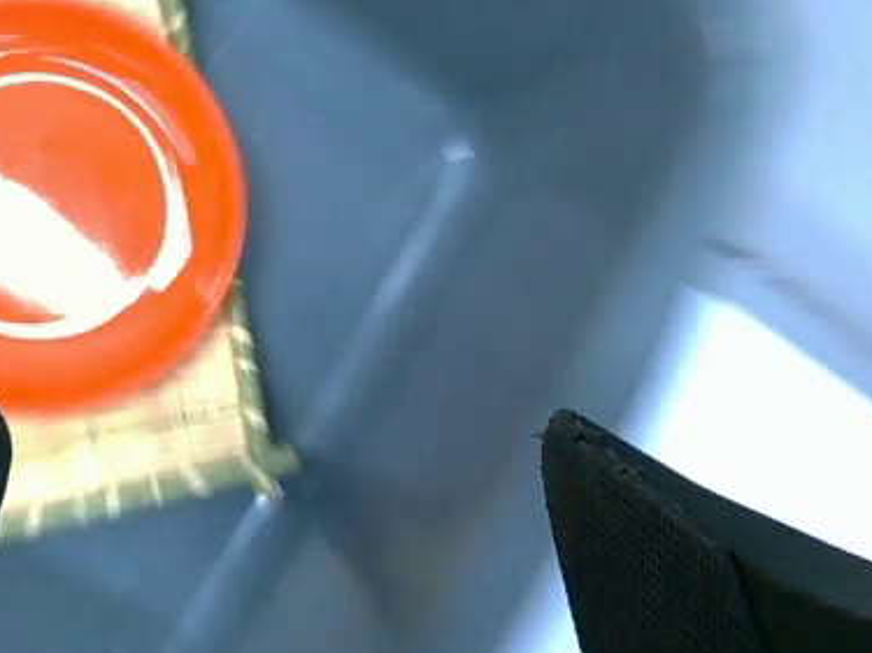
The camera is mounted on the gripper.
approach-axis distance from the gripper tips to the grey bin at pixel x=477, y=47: 21.3 cm
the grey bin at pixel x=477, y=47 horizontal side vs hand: right
